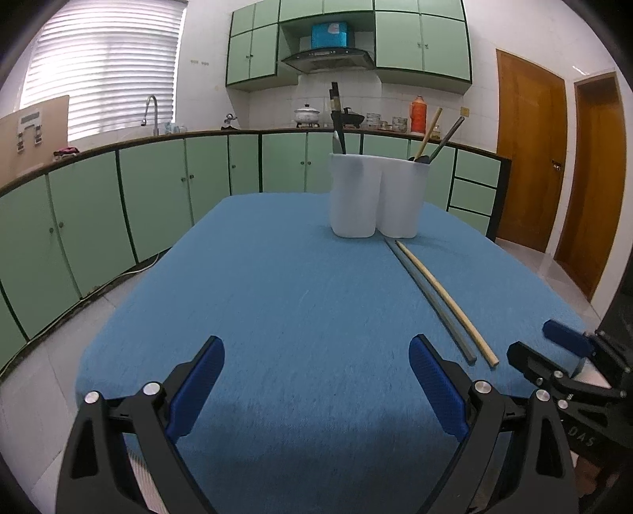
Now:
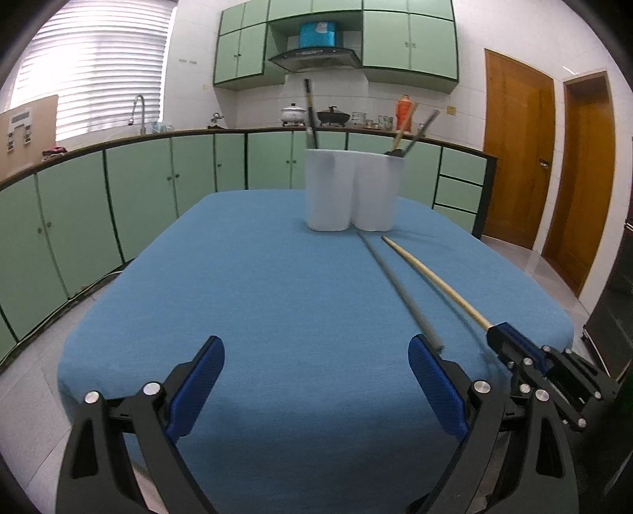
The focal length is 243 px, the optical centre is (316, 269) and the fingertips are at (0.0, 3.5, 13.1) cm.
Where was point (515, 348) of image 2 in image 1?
[543, 363]
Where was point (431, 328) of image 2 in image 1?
[461, 340]
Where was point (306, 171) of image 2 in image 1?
[332, 176]
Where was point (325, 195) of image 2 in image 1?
[352, 201]
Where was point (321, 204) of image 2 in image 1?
[346, 210]
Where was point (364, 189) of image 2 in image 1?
[390, 196]
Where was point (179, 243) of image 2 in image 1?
[201, 248]
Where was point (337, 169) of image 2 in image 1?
[364, 175]
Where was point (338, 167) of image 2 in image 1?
[366, 173]
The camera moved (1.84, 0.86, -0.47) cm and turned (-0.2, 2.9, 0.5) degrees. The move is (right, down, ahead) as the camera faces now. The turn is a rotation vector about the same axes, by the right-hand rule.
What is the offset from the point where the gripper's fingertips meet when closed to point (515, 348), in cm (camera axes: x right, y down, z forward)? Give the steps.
Same point in image 1: (543, 363)
Lens distortion: too large to triangulate
Depth by eye ~ 12.2 cm
Right of the camera ~ 14.1 cm
Down from the camera ~ 5.6 cm
Offset = (right, down, depth) - fingertips = (14.1, 5.6, 12.2) - (0.0, 3.5, 13.1) = (14.1, 2.1, -0.9) cm
Would closing now pinch that exact spot? no
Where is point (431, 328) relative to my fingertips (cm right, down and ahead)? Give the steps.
Same point in image 1: (461, 340)
Lens distortion: too large to triangulate
Depth by eye ~ 18.6 cm
Right of the camera ~ 9.8 cm
Down from the camera ~ 5.0 cm
Offset = (right, down, depth) - fingertips = (9.8, 5.0, 18.6) - (0.0, 3.5, 13.1) = (9.8, 1.5, 5.5) cm
Would closing now pinch that exact spot? no
